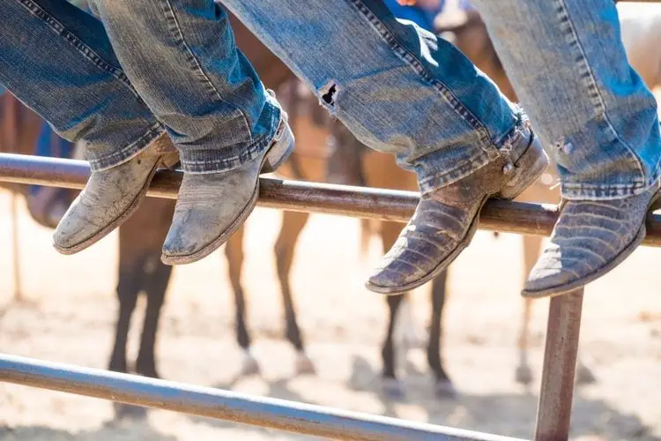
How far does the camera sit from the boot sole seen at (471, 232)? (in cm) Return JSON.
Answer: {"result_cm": 167.5}
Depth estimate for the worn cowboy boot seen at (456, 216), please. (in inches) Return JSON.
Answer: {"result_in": 65.3}
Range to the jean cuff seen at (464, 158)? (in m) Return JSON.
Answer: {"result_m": 1.659}
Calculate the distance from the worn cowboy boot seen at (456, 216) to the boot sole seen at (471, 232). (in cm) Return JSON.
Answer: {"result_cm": 3.2}
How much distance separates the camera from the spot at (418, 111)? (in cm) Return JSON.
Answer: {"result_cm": 166.1}
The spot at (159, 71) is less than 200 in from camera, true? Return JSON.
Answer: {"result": true}
